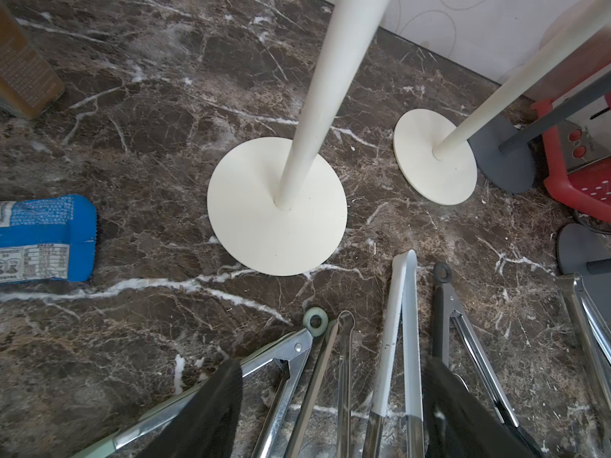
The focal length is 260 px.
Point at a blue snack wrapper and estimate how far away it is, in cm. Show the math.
Position in the image: (30, 239)
Edge pixels: (28, 200), (34, 279)
Apparent size = √((34 − 28)² + (279 − 200)²) = 79 px
Real size ≈ 5.4 cm
Depth = focal length × real size ÷ apparent size = 260 × 5.4 ÷ 79 = 17.8 cm
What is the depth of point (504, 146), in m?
0.401
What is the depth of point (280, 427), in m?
0.198
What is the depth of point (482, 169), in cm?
38.2
